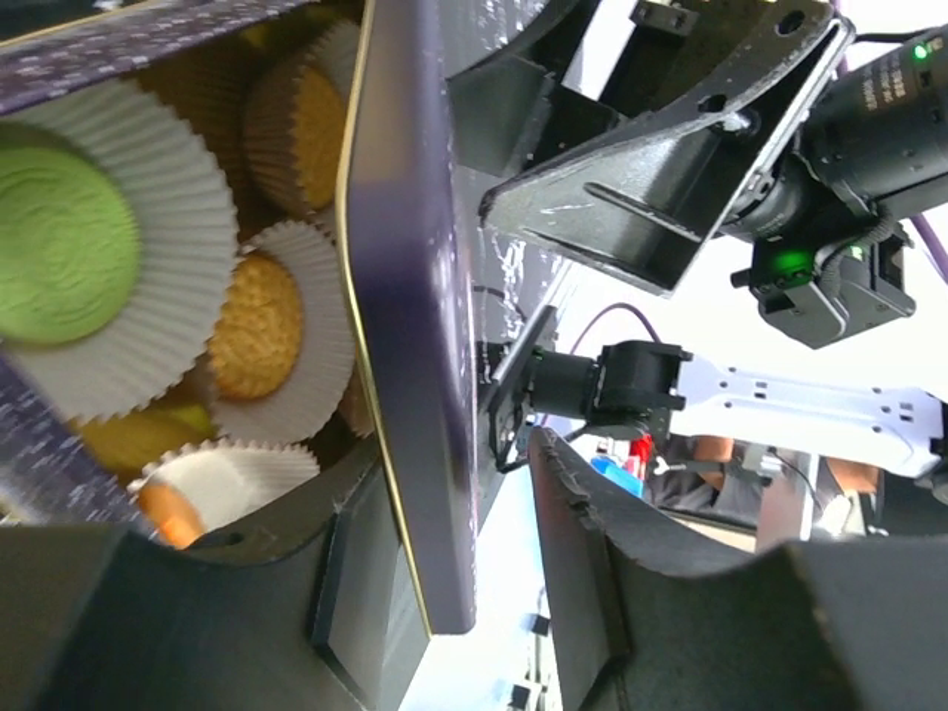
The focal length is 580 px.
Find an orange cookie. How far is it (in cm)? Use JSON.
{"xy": [258, 334], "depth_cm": 19.6}
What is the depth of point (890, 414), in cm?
45.3
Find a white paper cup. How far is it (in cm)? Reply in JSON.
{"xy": [107, 374], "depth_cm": 16.0}
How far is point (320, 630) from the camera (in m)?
0.07
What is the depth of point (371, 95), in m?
0.08
